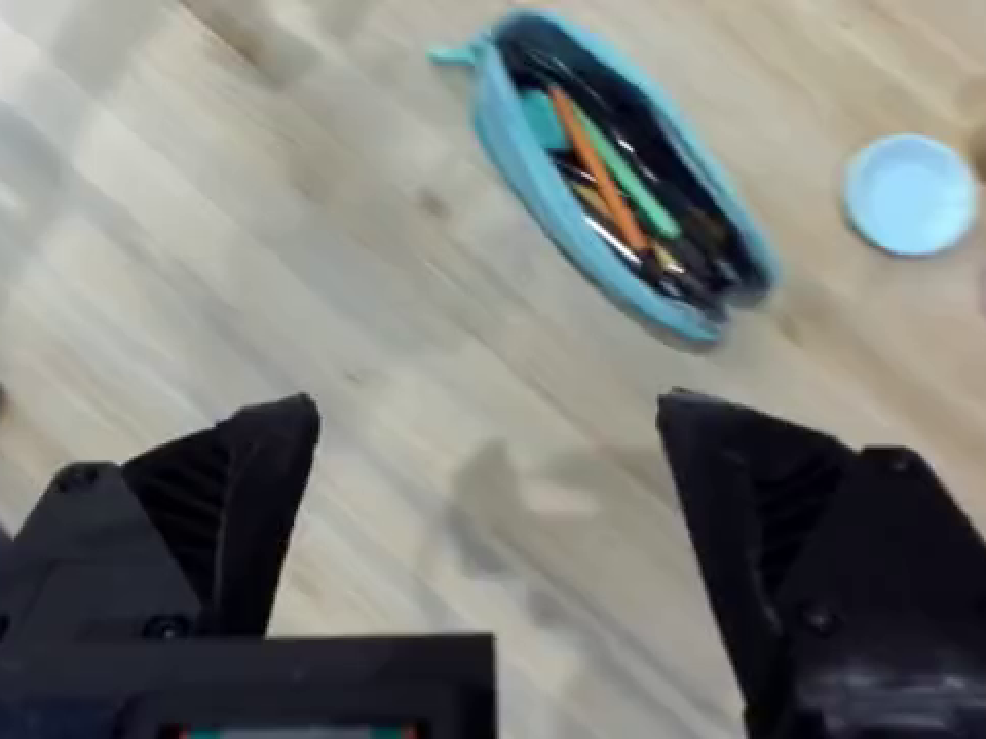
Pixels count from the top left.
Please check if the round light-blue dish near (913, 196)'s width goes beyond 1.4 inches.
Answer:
Yes.
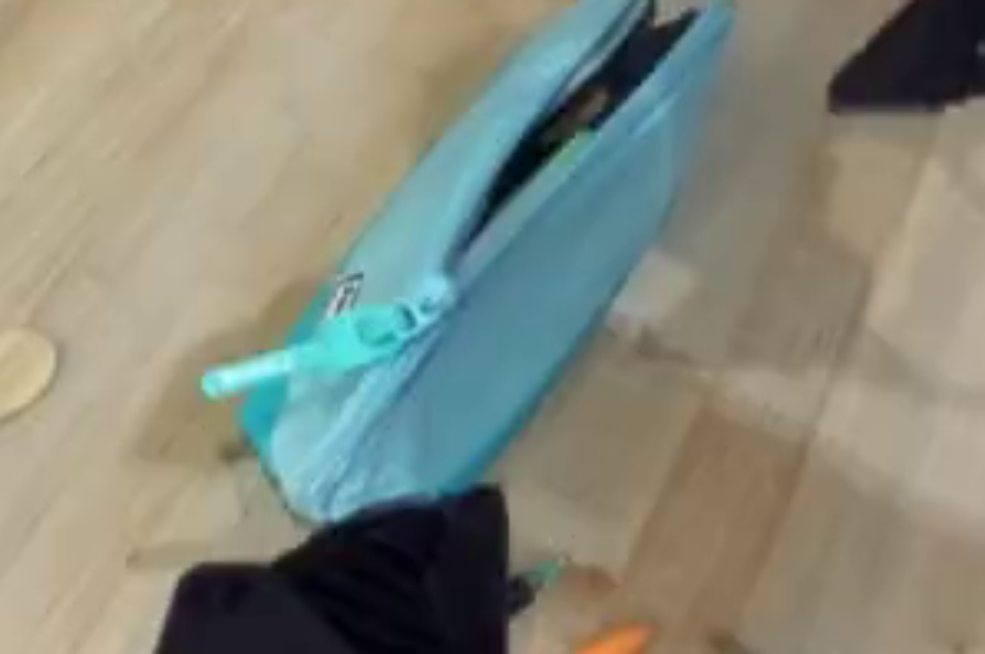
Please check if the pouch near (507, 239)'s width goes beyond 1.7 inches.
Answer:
Yes.
